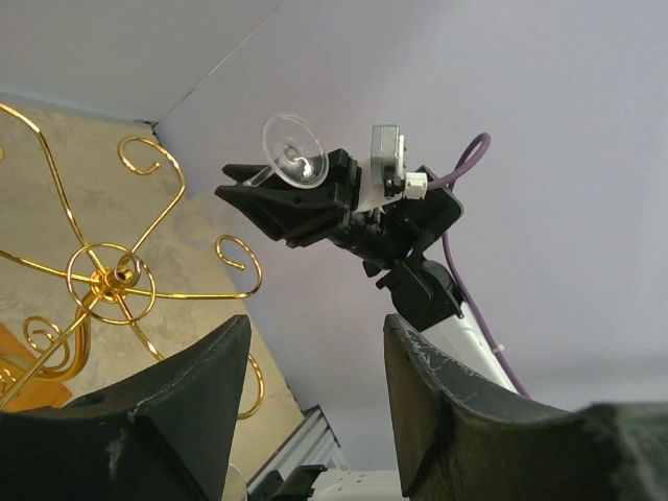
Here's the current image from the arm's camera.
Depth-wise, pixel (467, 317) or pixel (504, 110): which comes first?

Pixel (467, 317)

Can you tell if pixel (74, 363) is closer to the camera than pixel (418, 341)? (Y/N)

N

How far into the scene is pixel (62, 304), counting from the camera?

Around 54 cm

